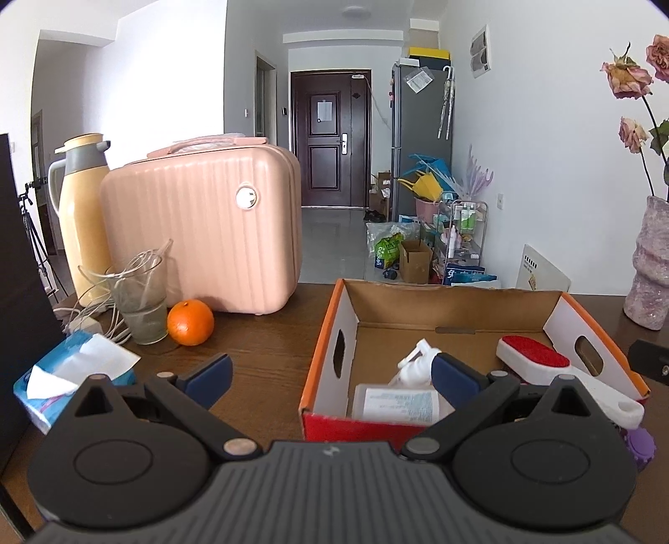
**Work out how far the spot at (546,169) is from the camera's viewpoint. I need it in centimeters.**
108.6 cm.

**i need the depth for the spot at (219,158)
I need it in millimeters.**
343 mm.

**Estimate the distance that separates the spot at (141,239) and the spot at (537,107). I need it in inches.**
62.5 in.

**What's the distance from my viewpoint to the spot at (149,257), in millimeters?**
379 mm.

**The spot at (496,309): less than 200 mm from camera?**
Nope.

